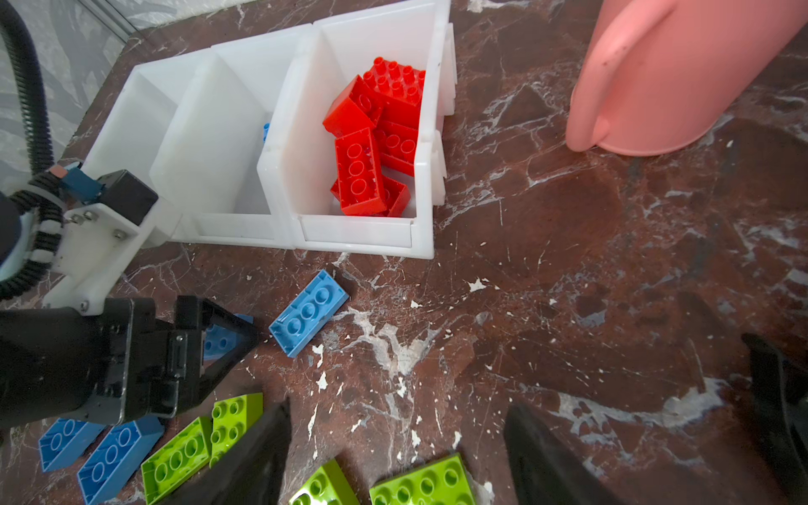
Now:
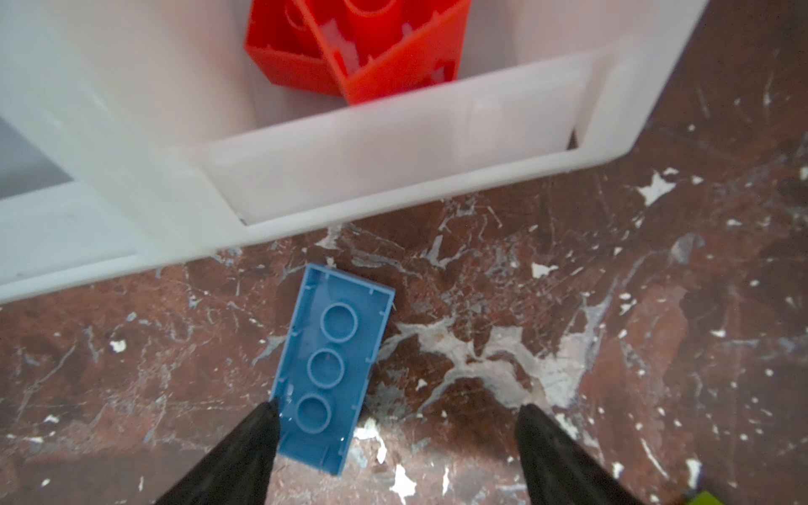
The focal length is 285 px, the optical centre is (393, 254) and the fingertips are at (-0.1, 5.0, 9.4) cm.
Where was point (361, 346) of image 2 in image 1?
[325, 308]
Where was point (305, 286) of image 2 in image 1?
[317, 277]
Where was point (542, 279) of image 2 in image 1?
[414, 309]
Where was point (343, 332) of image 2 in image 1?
[321, 300]
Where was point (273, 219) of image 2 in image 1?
[315, 241]
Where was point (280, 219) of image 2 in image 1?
[316, 243]
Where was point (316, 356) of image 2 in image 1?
[306, 305]
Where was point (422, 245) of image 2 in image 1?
[370, 276]
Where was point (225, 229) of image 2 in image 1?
[300, 240]
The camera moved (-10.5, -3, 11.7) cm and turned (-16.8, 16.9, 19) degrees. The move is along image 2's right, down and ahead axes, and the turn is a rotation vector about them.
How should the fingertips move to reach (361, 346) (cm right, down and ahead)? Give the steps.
Match in image 1: (325, 308)
Lens distortion: small
Corrected for the turn = (325, 308) rotated by (16.8, -16.9, -19) degrees = (241, 262)
Parallax in x = 241 - 361 = -120 px
Pixels from centre = 241 - 393 = -152 px
Depth = (focal length * move right - pixels from centre * move ahead) / parallax = (285 * (-10.5) - (-152) * 11.7) / (-120) = (-2992.5 - (-1778.4)) / (-120) = -1214.1 / (-120) = 10.1 cm
Right of the camera ~ -1.1 cm
Down from the camera ~ 3.1 cm
Offset = (right, down, depth) - fingertips = (-1.1, 3.1, 10.1) - (-0.1, 5.0, 9.4) = (-1.0, -1.9, 0.7) cm
If I closed now, would that point be between the fingertips? maybe
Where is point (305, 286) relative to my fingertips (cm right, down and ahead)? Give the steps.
Match in image 1: (317, 277)
Lens distortion: small
Corrected for the turn = (317, 277) rotated by (16.8, -16.9, -19) degrees = (216, 234)
Parallax in x = 216 - 305 = -89 px
Pixels from centre = 216 - 393 = -177 px
Depth = (focal length * move right - pixels from centre * move ahead) / parallax = (285 * (-10.5) - (-177) * 11.7) / (-89) = (-2992.5 - (-2070.9)) / (-89) = -921.6 / (-89) = 10.4 cm
Right of the camera = (x - centre x) * depth / focal length = (305 - 393) * 10.4 / 285 = -3.2 cm
Down from the camera = (y - centre y) * depth / focal length = (286 - 254) * 10.4 / 285 = 1.2 cm
Offset = (right, down, depth) - fingertips = (-3.2, 1.2, 10.4) - (-0.1, 5.0, 9.4) = (-3.1, -3.8, 1.0) cm
If I closed now, would that point be between the fingertips? no
